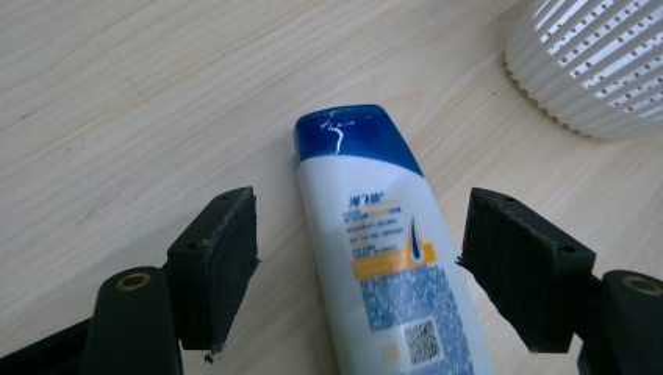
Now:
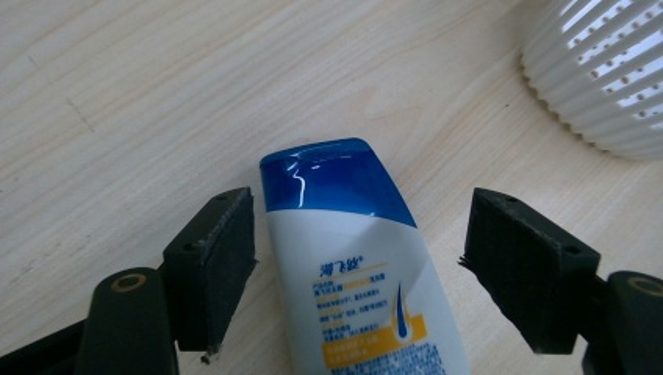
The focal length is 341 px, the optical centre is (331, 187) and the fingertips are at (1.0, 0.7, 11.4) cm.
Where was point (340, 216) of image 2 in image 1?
[366, 161]
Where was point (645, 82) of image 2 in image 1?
[604, 63]
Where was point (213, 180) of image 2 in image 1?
[249, 146]
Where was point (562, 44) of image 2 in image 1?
[536, 40]
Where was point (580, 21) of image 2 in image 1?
[550, 18]
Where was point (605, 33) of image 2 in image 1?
[570, 26]
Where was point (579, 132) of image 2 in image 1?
[554, 114]
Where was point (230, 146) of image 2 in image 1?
[264, 118]
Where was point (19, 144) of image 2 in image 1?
[85, 112]
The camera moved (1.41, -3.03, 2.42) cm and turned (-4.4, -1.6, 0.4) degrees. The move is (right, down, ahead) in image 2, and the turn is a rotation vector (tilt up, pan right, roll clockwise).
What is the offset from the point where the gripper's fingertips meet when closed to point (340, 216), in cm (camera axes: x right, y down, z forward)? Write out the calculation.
Same point in image 1: (366, 161)
Lens distortion: small
Corrected for the turn = (366, 161) rotated by (4.4, 1.6, -0.4) degrees = (376, 134)
Shift in y = 134 - 216 = -82 px
Pixels from centre = 134 - 187 = -53 px
Depth = (focal length * move down - pixels from centre * move ahead) / shift = (341 * (-3.03) - (-53) * 2.42) / (-82) = (-1033.23 - (-128.26)) / (-82) = -904.97 / (-82) = 11.0 cm
Right of the camera = (x - centre x) * depth / focal length = (340 - 331) * 11.0 / 341 = 0.3 cm
Down from the camera = (y - centre y) * depth / focal length = (216 - 187) * 11.0 / 341 = 0.9 cm
Offset = (right, down, depth) - fingertips = (0.3, 0.9, 11.0) - (1.0, 0.7, 11.4) = (-0.7, 0.2, -0.4) cm
Between the fingers? yes
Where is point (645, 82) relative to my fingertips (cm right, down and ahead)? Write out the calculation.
Same point in image 1: (604, 63)
Lens distortion: small
Corrected for the turn = (604, 63) rotated by (4.4, 1.6, -0.4) degrees = (628, 27)
Shift in y = 27 - 82 = -55 px
Pixels from centre = 27 - 187 = -160 px
Depth = (focal length * move down - pixels from centre * move ahead) / shift = (341 * (-3.03) - (-160) * 2.42) / (-55) = (-1033.23 - (-387.2)) / (-55) = -646.03 / (-55) = 11.7 cm
Right of the camera ≈ 10.9 cm
Down from the camera ≈ -3.7 cm
Offset = (right, down, depth) - fingertips = (10.9, -3.7, 11.7) - (1.0, 0.7, 11.4) = (9.9, -4.4, 0.3) cm
Between the fingers? no
